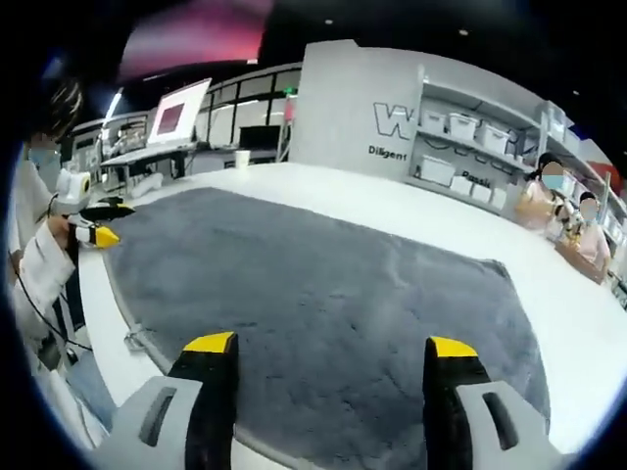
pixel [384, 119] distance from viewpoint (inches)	92
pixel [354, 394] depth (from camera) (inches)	4
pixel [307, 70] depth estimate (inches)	90
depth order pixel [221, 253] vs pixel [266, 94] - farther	pixel [266, 94]
